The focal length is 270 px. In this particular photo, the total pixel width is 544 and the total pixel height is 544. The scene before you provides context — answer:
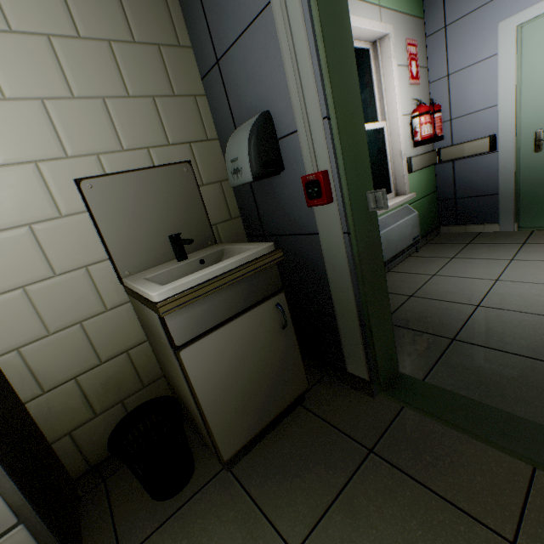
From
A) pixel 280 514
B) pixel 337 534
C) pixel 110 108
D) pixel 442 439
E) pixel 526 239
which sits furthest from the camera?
pixel 526 239

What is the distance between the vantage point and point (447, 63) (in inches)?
126

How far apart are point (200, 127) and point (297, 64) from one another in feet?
2.51

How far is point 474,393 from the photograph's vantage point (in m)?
1.39

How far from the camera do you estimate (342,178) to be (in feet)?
3.88

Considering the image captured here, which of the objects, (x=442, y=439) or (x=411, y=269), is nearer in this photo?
(x=442, y=439)

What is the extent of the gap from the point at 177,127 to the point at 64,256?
0.92 meters

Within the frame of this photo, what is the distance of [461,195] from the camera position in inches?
141

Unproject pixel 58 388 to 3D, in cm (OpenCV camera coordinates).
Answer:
(-104, 57, 132)

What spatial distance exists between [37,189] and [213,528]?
1.64 metres

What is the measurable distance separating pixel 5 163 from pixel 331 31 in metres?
1.44

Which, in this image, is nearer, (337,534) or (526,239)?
(337,534)

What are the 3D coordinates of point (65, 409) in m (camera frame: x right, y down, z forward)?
(-1.02, 0.68, 1.34)

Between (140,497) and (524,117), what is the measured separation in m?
4.58

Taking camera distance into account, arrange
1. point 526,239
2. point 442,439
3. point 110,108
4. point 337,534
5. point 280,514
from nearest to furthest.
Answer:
point 337,534 < point 280,514 < point 442,439 < point 110,108 < point 526,239

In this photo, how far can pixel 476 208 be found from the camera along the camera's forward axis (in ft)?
11.5

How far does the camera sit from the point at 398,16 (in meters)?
2.87

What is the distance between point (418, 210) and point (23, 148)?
378 cm

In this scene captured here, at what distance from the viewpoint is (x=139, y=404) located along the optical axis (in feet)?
5.13

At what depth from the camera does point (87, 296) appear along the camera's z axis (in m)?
1.37

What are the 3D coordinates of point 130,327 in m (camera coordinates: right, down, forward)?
(-0.78, 0.31, 1.50)

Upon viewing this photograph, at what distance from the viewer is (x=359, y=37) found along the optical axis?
268cm
